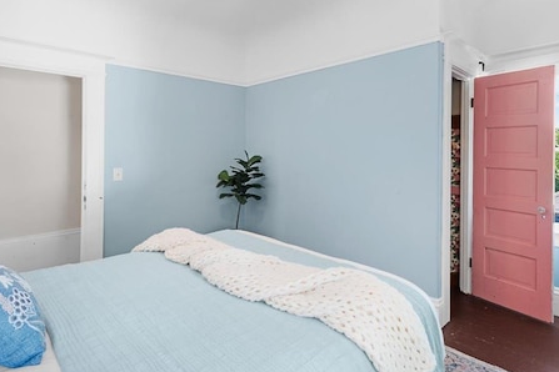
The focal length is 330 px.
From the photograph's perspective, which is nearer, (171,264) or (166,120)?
(171,264)

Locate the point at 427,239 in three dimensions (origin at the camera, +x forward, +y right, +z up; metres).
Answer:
(2.42, 1.10, -0.39)

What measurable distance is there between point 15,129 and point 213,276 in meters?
3.18

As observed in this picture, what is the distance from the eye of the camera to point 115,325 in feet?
3.96

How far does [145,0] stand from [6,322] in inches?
106

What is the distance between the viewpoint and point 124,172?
3.10 meters

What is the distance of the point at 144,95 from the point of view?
3136mm

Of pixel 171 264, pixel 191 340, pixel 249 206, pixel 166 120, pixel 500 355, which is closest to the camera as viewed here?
pixel 191 340

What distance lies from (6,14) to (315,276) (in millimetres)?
2900

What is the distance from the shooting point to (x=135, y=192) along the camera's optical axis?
10.4ft

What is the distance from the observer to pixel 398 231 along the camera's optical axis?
2580 mm

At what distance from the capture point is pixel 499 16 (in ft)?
8.47

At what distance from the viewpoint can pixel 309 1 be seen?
277 cm

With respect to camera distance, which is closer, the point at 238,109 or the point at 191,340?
the point at 191,340

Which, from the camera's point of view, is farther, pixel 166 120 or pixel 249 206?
pixel 249 206

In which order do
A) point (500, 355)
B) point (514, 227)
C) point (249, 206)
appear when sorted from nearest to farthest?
point (500, 355) → point (514, 227) → point (249, 206)

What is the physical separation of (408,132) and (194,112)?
213 cm

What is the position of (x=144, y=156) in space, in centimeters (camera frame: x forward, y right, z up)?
(319, -123, 29)

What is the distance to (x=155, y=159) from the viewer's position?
3.26 m

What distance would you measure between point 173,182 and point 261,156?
0.96 meters

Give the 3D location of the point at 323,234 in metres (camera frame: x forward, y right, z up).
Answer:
(3.15, 0.42, -0.44)

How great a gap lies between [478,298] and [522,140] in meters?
1.44

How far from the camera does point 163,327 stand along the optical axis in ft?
3.85
